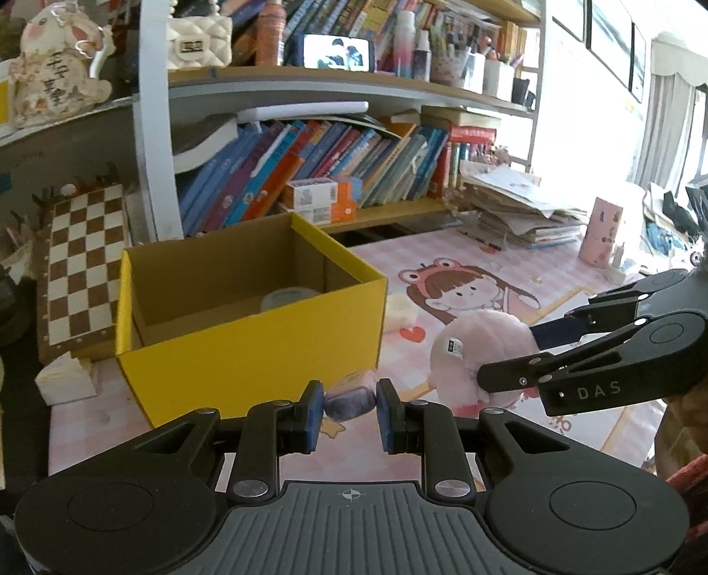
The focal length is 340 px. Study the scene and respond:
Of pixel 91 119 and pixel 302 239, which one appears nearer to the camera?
pixel 302 239

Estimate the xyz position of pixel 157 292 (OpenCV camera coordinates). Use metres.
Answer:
(-0.257, 0.004, 0.398)

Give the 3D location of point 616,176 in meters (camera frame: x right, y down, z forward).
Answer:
(2.317, -1.021, 2.274)

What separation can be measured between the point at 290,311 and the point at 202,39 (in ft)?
1.37

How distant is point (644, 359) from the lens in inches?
3.85

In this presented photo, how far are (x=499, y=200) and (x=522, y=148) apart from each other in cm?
31.7

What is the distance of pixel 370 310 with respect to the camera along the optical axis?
1.054 feet

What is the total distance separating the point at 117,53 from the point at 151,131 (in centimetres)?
22.1

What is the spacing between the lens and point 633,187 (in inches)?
92.14

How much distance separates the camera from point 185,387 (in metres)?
0.24

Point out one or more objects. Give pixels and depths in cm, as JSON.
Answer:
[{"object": "slim pink case", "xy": [350, 399], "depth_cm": 12.8}, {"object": "pink cup", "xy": [601, 237], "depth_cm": 65.0}, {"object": "open yellow cardboard box", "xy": [260, 341], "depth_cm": 26.6}, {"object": "chessboard", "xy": [82, 272], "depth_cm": 35.0}]

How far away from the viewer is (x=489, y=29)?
65.8 cm

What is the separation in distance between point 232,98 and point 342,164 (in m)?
0.29

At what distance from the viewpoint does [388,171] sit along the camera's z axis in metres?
0.74

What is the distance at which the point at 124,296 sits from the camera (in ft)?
0.90

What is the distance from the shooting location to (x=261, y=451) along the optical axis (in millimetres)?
71

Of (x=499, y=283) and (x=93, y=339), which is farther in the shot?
(x=499, y=283)

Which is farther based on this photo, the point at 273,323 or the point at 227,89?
the point at 227,89
